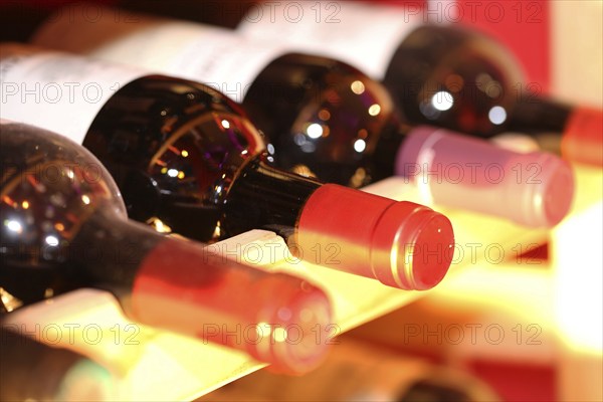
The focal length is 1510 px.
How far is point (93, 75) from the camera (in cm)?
54.6
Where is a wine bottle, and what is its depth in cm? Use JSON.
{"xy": [332, 117], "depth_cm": 59.4}
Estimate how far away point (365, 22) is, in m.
0.661
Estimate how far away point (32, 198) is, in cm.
48.8
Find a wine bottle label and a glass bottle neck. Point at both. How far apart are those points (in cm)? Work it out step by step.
Wine bottle label: at (168, 48), depth ≈ 61.2 cm
Glass bottle neck: at (266, 199), depth ≈ 51.9 cm
Difference across the image ≈ 7.4 cm
Depth difference = 61.2 - 51.9 = 9.3 cm
Total distance = sqrt(difference across the image^2 + depth difference^2) = sqrt(7.4^2 + 9.3^2) = 11.9 cm
